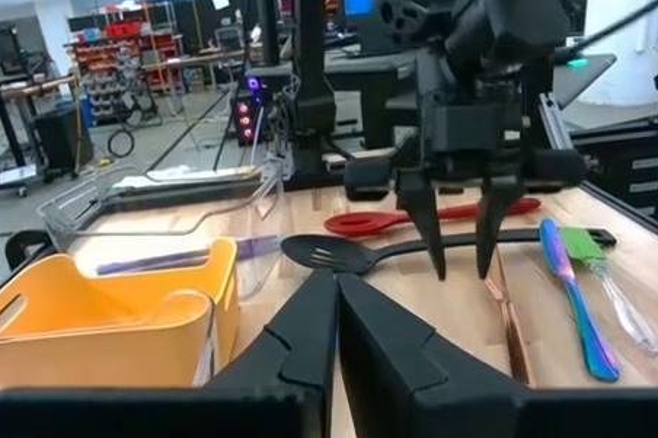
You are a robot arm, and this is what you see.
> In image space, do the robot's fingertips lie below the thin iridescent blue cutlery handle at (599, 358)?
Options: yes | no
no
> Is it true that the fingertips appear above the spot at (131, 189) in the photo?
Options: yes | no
no
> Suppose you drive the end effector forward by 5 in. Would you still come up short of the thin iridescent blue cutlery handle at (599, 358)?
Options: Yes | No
Yes
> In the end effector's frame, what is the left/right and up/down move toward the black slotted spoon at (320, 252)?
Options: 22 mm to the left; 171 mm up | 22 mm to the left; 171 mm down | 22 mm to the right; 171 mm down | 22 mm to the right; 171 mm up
22 mm to the right; 171 mm down
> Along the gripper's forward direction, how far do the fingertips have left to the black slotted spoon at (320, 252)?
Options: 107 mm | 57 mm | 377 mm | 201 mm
377 mm
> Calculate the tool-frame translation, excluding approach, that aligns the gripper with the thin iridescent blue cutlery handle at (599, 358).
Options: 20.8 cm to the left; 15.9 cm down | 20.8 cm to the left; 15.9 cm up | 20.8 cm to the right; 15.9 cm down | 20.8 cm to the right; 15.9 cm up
20.8 cm to the right; 15.9 cm down
